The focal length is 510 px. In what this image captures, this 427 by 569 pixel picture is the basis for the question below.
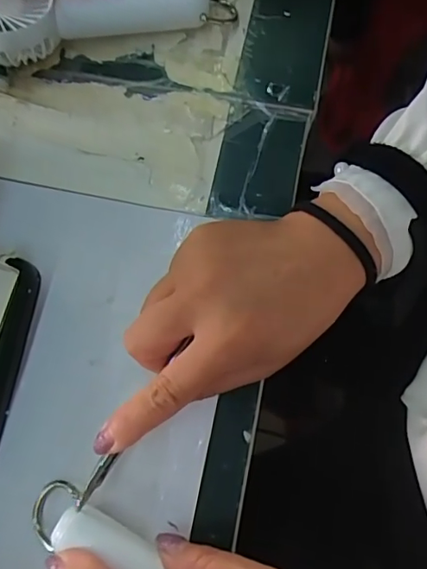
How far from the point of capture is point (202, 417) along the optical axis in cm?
28.1

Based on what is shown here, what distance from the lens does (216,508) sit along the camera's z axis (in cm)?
27.5

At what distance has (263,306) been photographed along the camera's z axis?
0.759 feet

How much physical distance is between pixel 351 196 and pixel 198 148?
10.2 centimetres

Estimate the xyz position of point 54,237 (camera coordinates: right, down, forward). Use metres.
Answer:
(-0.095, -0.029, 0.309)

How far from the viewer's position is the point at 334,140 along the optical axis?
106.0 centimetres

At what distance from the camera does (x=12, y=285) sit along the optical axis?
26.8cm

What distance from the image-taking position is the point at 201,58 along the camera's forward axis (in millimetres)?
324

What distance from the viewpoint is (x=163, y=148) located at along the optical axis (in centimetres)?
31.3

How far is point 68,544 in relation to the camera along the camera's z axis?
0.249m

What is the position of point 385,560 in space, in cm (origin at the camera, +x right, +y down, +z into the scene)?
(15.8, 25.2, 48.4)

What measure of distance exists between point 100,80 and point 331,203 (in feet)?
0.563

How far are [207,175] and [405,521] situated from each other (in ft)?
1.293

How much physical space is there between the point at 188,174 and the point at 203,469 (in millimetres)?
166

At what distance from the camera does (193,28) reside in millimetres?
321

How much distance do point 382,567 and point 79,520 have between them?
1.131 feet

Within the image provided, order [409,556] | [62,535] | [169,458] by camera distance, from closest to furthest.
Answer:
[62,535], [169,458], [409,556]

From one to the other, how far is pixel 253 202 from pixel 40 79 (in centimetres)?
16.0

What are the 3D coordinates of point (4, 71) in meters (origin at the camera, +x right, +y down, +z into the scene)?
(-0.130, -0.133, 0.316)

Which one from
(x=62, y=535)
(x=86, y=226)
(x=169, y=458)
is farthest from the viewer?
(x=86, y=226)

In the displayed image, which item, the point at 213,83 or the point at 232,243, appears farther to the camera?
the point at 213,83

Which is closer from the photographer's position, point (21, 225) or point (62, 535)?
point (62, 535)

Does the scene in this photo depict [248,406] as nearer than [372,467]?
Yes
